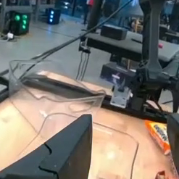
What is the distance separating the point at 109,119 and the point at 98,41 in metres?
0.540

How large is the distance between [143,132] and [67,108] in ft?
0.827

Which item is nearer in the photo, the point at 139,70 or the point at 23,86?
the point at 23,86

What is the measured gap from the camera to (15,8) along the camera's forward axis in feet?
15.232

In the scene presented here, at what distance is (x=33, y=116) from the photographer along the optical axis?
561 millimetres

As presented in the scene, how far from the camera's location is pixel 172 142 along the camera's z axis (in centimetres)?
9.6

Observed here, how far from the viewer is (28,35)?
196.02 inches

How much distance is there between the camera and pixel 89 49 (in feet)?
4.012

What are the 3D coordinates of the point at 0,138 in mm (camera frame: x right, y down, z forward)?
(-185, 102, 508)

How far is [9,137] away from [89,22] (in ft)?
2.653

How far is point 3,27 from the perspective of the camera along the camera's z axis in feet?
14.626

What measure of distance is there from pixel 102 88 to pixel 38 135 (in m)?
0.390

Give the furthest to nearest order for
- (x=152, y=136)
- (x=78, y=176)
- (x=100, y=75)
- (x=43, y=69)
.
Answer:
1. (x=100, y=75)
2. (x=43, y=69)
3. (x=152, y=136)
4. (x=78, y=176)

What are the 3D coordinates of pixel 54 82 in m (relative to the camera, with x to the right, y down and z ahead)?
(-0.118, -0.026, 0.819)

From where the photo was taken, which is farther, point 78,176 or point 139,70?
point 139,70

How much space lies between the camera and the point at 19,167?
0.206 feet

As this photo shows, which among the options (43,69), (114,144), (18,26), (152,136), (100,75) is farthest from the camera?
(18,26)

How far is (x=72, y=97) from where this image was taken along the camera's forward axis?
755mm

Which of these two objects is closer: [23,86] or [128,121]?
[23,86]

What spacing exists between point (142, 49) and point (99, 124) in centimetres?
26.6

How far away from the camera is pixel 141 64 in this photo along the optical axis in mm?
708

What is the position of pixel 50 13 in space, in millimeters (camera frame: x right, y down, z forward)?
(-888, -1780, 5486)

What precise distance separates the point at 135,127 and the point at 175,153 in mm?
594
